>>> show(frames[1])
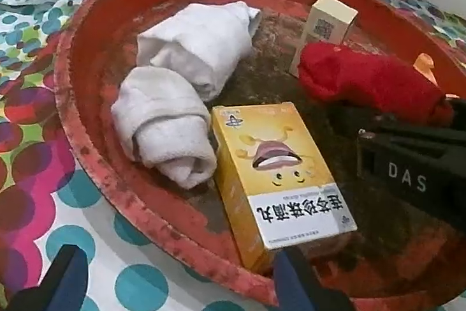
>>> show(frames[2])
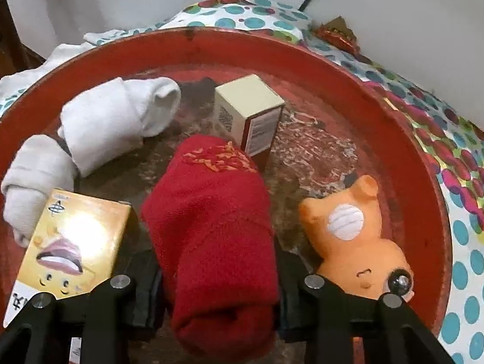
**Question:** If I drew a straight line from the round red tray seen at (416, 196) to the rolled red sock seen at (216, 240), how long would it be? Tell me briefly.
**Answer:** About 15.9 cm apart.

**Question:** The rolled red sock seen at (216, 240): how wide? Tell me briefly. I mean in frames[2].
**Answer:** 3.8 cm or so.

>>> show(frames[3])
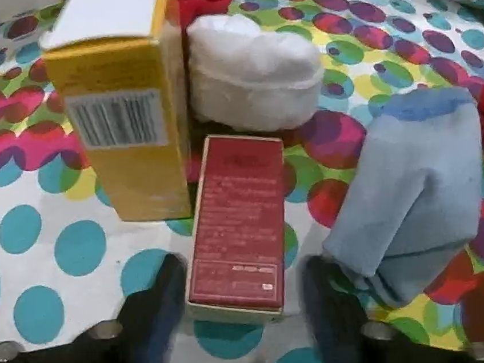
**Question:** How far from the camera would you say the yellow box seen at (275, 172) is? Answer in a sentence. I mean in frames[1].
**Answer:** Its depth is about 18.5 cm.

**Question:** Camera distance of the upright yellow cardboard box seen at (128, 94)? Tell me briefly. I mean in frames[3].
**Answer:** 8.1 cm.

